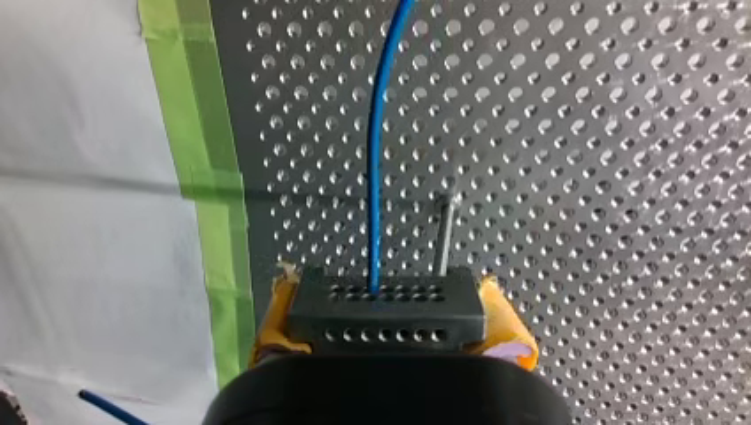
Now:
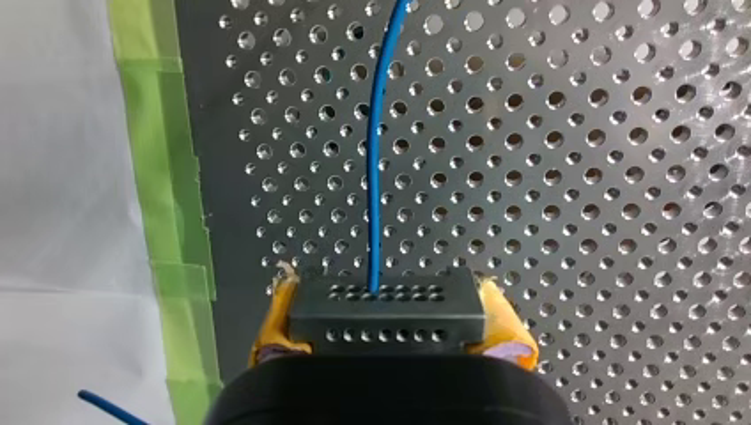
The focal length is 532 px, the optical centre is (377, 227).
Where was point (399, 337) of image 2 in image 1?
moved
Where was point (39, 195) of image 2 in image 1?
[141, 349]
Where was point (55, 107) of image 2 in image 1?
[159, 304]
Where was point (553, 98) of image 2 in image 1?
hidden
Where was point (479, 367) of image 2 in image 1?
on the gripper
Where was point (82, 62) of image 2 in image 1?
[182, 284]
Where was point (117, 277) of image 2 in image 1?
[194, 403]
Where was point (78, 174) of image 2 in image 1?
[172, 343]
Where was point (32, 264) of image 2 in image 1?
[131, 387]
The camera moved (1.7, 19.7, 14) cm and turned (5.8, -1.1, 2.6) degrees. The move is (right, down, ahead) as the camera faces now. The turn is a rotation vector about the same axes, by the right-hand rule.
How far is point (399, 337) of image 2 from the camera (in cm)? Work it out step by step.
In image 1: it moved, so can't triangulate
Depth by eye ~ 11.0 cm
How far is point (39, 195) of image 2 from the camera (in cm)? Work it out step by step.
In image 1: (141, 349)
Lens distortion: small
With the camera's turn undone = (141, 349) rotated by (-5.8, 1.1, -2.6) degrees = (153, 417)
Parallax in y = 417 - 195 = 222 px
Pixels from centre = 417 - 227 = 190 px
Depth = (focal length * move down - pixels from centre * move ahead) / parallax = (532 * 19.7 - 190 * 14) / 222 = (10480.4 - 2660) / 222 = 7820.4 / 222 = 35.2 cm
